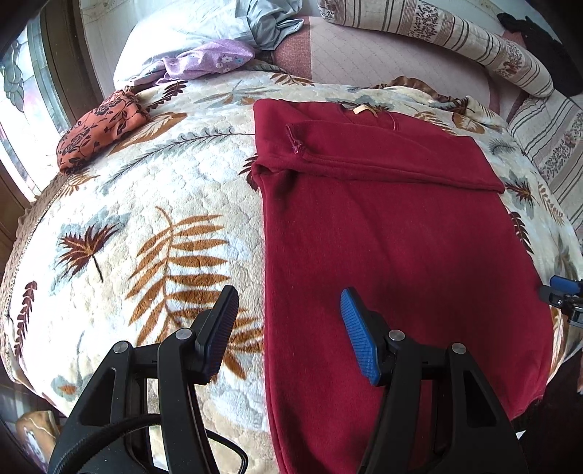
Report the depth value at the spot at x=358, y=155. Answer in mm.
Approximately 248 mm

Checking: how far is the spot at x=330, y=175 from my camera right now (mm)?
Approximately 238 mm

The spot at x=217, y=139 or the spot at x=163, y=294, which one's closer?
The spot at x=163, y=294

Need the closer of the spot at x=239, y=397 and the spot at x=438, y=243 to the camera.
The spot at x=239, y=397

